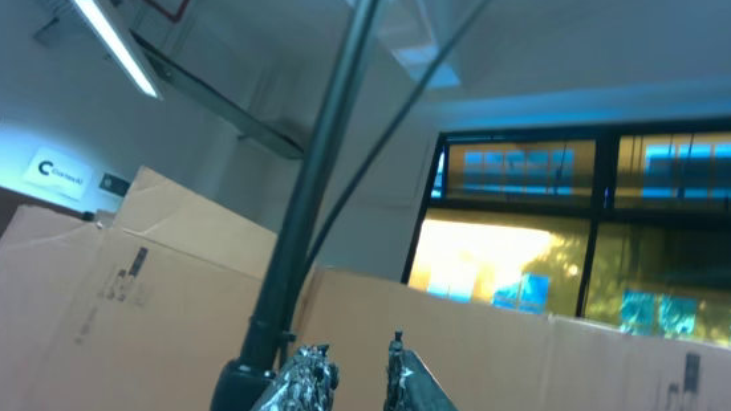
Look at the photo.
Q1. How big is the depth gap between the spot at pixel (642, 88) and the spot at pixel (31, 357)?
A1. The spot at pixel (642, 88) is farther by 177.9 cm.

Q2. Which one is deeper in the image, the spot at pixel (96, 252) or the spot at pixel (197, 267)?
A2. The more distant is the spot at pixel (197, 267).

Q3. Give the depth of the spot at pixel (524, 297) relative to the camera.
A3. Close to 289.6 cm.

